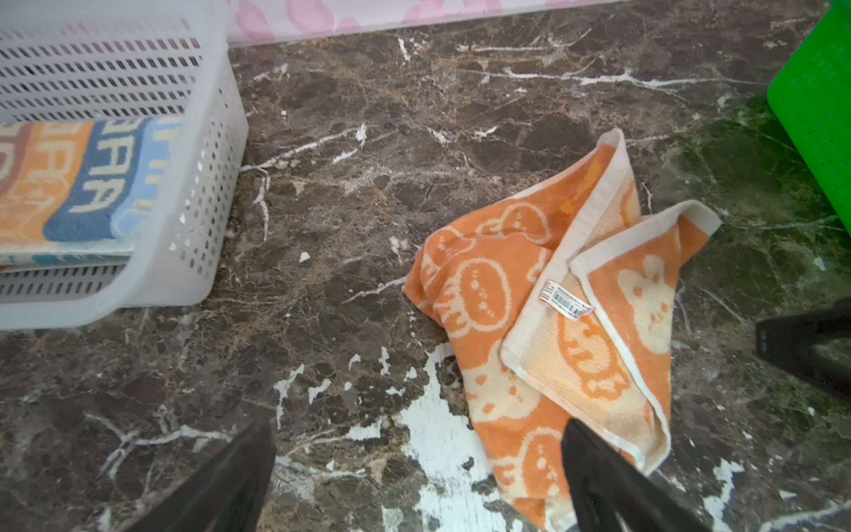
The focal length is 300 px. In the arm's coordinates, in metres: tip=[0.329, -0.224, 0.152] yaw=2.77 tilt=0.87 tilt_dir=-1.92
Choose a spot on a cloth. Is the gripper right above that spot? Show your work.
Cloth: at (548, 368)
Going straight down, the gripper lands at: (417, 417)
Gap right in the image: about 0.094 m
Gap up in the image: about 0.029 m
Image right, in the arm's axes = (cos(yaw), sin(yaw)) = (cos(2.77), sin(2.77)) = (-0.932, 0.363)
Image up, in the arm's axes = (-sin(yaw), cos(yaw)) = (-0.363, -0.932)
Move = gap right * image right + gap up * image up = 0.094 * (-0.932, 0.363) + 0.029 * (-0.363, -0.932) = (-0.098, 0.007) m
Goal = tip + move = (0.329, -0.224) + (-0.098, 0.007) = (0.231, -0.217) m
Distance to move = sqrt((-0.098)^2 + 0.007^2) = 0.098 m
Lined up (within 0.02 m)? 0.098 >= 0.02, so no
